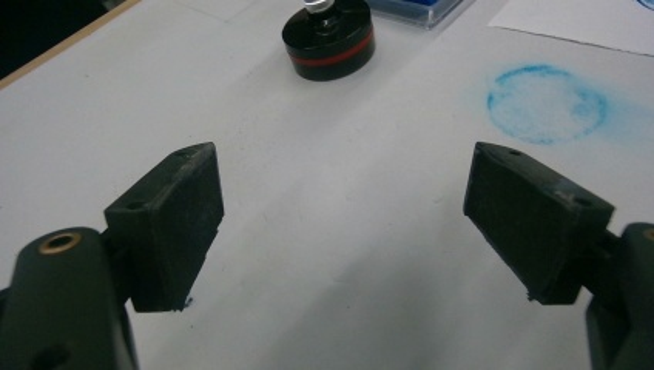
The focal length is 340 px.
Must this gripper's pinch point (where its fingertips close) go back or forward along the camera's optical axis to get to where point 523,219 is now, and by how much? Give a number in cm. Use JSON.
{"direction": "back", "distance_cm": 2.7}

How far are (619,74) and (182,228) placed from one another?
18.7 centimetres

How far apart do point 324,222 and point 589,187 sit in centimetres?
10.1

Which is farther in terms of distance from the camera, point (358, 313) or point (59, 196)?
point (59, 196)

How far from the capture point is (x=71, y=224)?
0.18m

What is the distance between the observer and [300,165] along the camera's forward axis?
0.16 m

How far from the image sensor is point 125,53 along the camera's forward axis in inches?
11.52

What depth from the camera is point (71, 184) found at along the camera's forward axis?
20.4 cm

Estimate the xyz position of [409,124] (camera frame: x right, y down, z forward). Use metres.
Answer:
(0.040, -0.030, 0.162)

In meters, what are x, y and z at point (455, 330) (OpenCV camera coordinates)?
(0.041, 0.047, 0.107)

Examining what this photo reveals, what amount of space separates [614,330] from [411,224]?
2.90 inches

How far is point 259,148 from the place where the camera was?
178mm

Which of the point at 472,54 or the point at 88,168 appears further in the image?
the point at 88,168

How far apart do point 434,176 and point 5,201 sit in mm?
259

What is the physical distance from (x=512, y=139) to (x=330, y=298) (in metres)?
0.10

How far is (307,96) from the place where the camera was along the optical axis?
19.3 cm

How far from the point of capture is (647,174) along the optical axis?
0.393 ft

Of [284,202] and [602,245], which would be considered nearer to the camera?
[602,245]

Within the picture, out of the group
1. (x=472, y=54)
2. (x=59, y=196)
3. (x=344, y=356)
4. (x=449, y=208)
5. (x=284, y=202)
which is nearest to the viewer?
(x=344, y=356)

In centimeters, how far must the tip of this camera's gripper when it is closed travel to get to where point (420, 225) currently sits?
4.4

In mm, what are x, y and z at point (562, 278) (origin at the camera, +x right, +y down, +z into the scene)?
(51, 20, 73)

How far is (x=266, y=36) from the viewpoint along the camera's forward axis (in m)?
0.24

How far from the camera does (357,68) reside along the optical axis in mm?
194

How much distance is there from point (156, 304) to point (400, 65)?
0.17m

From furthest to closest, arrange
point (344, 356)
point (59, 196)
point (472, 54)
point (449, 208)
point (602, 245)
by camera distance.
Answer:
1. point (59, 196)
2. point (472, 54)
3. point (449, 208)
4. point (344, 356)
5. point (602, 245)

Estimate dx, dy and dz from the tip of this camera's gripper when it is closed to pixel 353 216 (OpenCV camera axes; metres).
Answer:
(0.006, 0.018, 0.033)

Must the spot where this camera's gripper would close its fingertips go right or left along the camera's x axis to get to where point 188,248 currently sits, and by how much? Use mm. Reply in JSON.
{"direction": "left", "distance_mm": 39}
